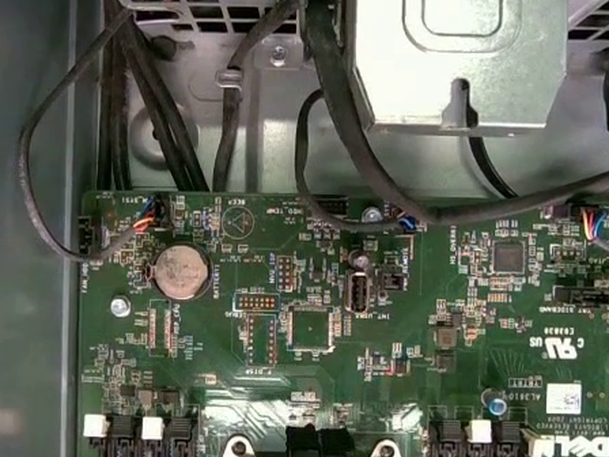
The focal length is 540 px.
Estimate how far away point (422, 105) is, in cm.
12.1
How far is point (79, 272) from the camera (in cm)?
20.5
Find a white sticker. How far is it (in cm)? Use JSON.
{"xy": [564, 399], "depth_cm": 20.1}
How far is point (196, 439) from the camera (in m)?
0.202
